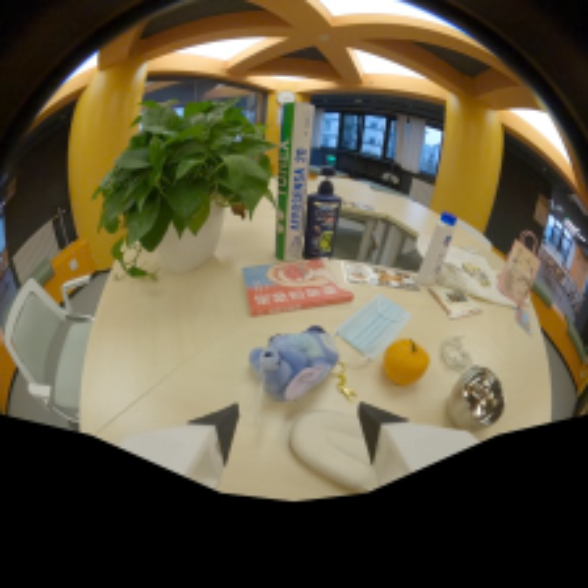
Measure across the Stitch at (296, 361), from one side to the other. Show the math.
Actual size ≈ 8.0 cm
Opposite edges: (276, 333), (313, 384)
Apparent size = √((313 - 276)² + (384 - 333)²) = 63 px
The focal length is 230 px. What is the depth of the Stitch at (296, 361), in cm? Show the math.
Depth = focal length · actual size / apparent size = 230 · 8.0 / 63 = 29.2 cm
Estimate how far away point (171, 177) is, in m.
0.283
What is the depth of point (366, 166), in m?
4.557
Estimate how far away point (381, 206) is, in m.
1.116
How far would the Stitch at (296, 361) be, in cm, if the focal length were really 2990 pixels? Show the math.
Depth = focal length · actual size / apparent size = 2990 · 8.0 / 63 = 379.7 cm
